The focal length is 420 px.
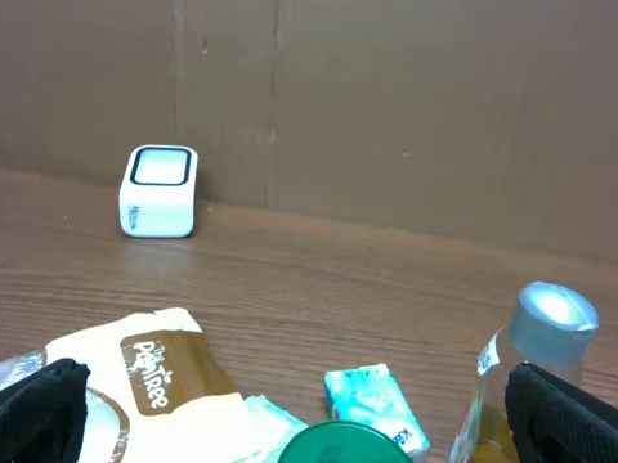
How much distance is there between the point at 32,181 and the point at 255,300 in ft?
1.590

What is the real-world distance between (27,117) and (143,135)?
8.22 inches

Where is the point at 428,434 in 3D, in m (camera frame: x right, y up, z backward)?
(0.086, -0.146, -0.301)

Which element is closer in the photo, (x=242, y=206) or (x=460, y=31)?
(x=460, y=31)

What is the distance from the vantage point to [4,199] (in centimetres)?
59.4

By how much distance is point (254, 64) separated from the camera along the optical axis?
0.569 metres

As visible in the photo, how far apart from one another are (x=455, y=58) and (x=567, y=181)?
222 mm

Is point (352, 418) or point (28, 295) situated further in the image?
point (28, 295)

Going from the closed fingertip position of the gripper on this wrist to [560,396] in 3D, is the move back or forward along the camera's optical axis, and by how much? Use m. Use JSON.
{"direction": "back", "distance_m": 0.019}

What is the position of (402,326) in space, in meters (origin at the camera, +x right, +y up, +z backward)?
(0.092, -0.093, -0.413)

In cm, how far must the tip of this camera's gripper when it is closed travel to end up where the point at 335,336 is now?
30.3

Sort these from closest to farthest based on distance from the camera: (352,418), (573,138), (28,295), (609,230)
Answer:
(352,418)
(28,295)
(573,138)
(609,230)

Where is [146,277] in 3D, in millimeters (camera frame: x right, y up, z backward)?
(-176, -50, -451)

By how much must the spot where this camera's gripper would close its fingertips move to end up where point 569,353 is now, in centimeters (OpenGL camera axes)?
(10.8, -1.6, -7.6)

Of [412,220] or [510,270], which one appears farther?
[412,220]

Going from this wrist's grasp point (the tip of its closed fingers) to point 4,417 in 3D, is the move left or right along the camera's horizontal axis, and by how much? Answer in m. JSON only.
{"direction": "left", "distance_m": 0.050}

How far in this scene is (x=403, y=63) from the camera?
0.533m

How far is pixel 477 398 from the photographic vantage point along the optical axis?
0.667 ft

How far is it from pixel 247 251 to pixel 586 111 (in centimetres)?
45.6

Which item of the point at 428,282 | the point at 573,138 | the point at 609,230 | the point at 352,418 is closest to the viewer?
the point at 352,418

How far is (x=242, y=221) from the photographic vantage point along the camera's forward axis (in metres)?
0.601

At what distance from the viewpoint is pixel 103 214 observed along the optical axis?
582mm

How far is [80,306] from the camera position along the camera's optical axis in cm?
39.6

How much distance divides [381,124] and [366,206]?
122mm

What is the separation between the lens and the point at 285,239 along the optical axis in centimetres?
56.1

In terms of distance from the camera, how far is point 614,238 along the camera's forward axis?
0.571m

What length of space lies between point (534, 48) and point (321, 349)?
435mm
